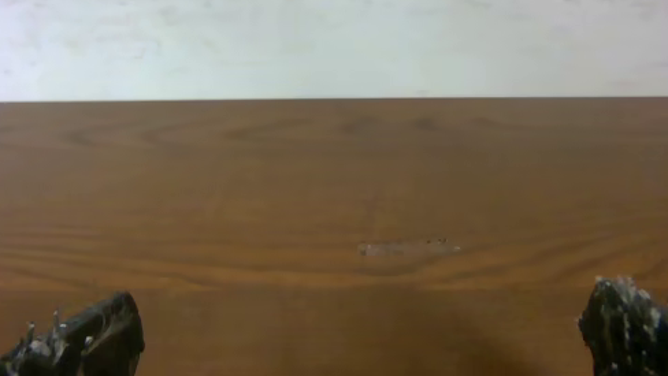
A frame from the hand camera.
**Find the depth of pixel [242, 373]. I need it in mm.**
Around 274mm.

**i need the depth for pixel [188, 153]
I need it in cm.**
Around 49.9cm.

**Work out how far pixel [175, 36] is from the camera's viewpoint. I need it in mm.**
Around 572mm.

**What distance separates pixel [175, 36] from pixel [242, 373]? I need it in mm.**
Around 455mm.

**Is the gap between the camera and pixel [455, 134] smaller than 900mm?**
Yes.

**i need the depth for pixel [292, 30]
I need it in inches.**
Around 22.1in.

